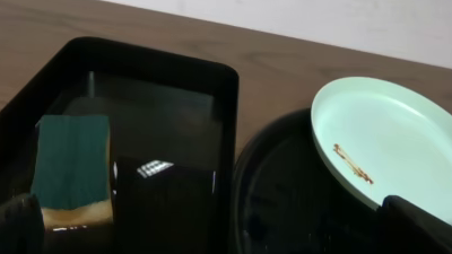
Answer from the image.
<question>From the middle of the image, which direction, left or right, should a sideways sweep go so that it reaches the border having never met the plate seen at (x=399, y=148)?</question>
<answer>Left.</answer>
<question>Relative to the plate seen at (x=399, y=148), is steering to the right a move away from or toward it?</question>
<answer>Toward.</answer>
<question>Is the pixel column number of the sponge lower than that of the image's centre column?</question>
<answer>Yes.</answer>
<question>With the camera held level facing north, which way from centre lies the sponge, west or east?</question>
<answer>West.</answer>
